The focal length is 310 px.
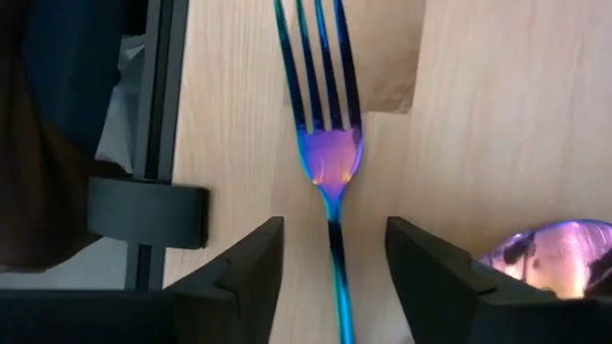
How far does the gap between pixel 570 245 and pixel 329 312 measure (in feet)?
0.24

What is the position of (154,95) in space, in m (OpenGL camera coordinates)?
(-0.058, 0.030, -0.116)

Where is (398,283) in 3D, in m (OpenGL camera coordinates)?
(0.028, -0.034, -0.094)

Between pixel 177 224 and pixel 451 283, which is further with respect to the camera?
pixel 177 224

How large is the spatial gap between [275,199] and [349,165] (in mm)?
28

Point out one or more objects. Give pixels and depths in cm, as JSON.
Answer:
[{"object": "fork", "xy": [325, 143], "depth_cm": 9.9}, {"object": "spoon bowl", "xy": [554, 257], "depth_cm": 8.5}]

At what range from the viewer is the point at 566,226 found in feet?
0.28

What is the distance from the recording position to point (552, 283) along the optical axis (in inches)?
3.34

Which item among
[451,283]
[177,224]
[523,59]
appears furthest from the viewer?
[177,224]

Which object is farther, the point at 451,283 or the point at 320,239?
the point at 320,239

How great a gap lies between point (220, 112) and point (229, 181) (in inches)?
0.98

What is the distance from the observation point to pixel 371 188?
0.10 m

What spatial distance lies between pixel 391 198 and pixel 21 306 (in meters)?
0.09

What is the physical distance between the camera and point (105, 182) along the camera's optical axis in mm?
112

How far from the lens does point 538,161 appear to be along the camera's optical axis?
89 mm

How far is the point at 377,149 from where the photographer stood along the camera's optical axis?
0.324 feet

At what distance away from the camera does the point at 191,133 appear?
4.47 inches

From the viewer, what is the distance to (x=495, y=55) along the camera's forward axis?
9.0cm
